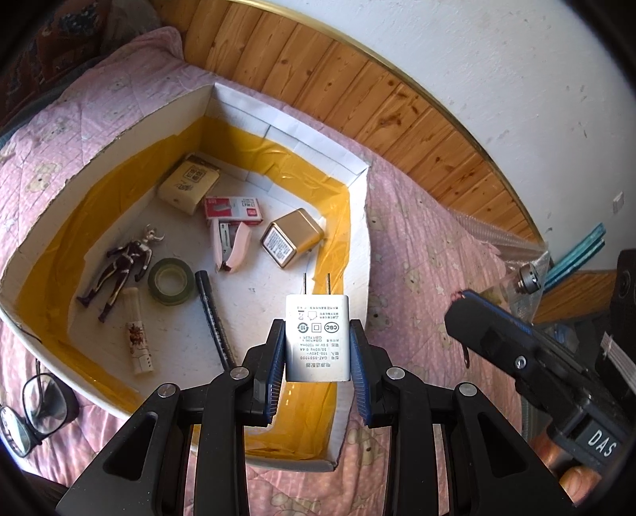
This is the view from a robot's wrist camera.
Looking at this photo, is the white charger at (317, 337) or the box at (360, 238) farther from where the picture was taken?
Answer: The box
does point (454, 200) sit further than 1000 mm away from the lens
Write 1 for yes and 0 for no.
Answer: 0
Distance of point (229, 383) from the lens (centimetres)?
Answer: 7.4 cm
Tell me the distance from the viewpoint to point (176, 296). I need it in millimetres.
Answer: 206 mm
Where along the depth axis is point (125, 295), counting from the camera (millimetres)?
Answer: 181 mm
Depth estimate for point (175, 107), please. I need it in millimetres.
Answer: 175 mm
